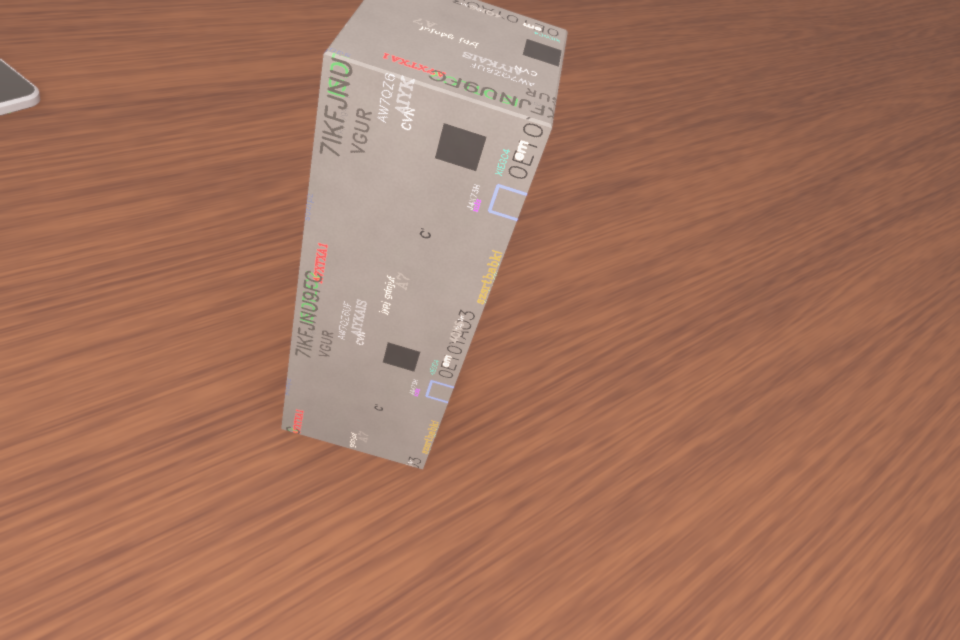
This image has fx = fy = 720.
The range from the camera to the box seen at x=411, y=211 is 0.241 metres.
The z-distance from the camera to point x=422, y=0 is 0.249 metres.
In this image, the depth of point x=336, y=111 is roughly 0.220 metres.
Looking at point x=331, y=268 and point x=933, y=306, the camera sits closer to point x=331, y=268.
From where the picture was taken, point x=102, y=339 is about 0.349 metres away.
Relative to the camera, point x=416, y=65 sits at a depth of 0.216 metres.
